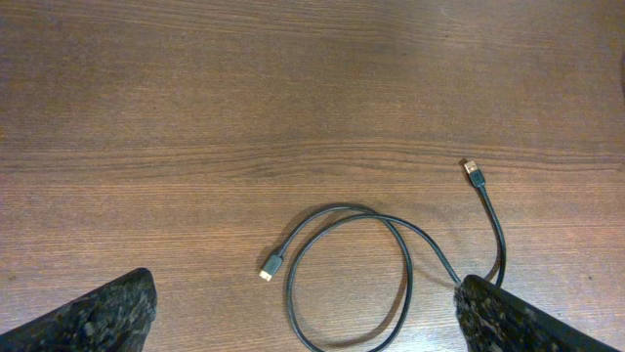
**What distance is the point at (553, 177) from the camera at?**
40.8 centimeters

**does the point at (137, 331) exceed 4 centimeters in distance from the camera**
yes

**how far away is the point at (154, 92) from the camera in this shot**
33.6 centimeters

